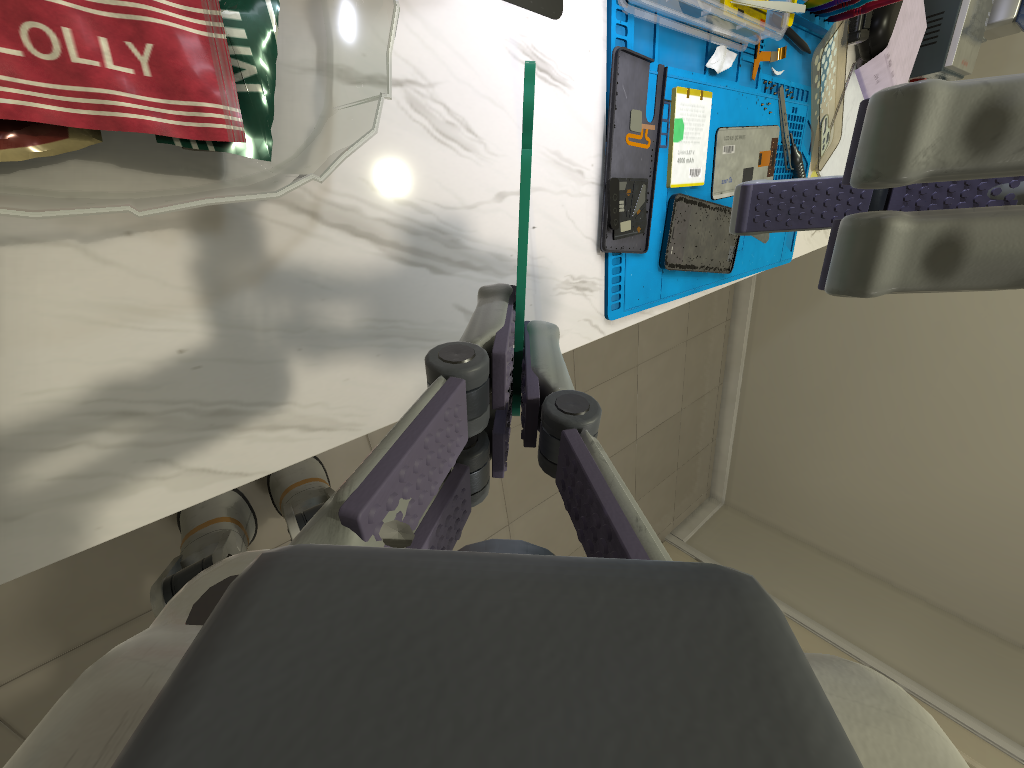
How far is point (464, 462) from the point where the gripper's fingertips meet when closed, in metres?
0.045

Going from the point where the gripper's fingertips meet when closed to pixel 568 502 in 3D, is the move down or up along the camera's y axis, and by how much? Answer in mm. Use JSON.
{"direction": "down", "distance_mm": 34}

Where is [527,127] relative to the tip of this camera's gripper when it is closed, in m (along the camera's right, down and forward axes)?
(0.002, -0.062, -0.028)

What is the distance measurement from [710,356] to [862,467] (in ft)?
2.952

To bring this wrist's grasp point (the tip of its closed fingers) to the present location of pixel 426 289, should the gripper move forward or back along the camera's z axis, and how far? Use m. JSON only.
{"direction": "forward", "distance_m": 0.139}

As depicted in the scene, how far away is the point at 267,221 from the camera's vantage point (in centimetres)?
20.7

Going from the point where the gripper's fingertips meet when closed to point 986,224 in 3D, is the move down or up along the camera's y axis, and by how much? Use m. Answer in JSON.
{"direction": "up", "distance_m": 0.029}

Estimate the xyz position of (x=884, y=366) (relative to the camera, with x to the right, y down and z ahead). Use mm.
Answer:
(1689, -79, 1772)

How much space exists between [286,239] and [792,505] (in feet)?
9.447

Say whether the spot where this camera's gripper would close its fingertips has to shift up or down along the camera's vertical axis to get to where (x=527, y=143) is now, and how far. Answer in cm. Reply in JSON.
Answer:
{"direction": "up", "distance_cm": 5.9}

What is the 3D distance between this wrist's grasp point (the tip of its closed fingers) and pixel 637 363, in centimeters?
174.1

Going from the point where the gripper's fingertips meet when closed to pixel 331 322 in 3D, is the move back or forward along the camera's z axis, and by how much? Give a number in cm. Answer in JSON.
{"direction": "forward", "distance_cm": 10.7}

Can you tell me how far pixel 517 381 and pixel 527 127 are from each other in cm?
7.2

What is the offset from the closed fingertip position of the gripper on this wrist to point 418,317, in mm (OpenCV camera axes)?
(-67, -40, 141)

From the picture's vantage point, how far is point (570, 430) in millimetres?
91

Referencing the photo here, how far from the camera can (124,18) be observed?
13.7 centimetres

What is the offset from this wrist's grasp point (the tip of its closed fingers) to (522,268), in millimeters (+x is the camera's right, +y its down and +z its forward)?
(1, -27, -18)

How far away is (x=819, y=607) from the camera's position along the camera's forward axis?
198.6 cm

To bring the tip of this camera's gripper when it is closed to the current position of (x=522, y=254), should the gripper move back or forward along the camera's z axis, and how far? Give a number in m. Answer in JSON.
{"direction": "back", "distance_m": 0.020}

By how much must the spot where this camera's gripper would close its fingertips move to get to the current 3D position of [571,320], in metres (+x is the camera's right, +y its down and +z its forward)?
(0.054, -0.053, 0.235)
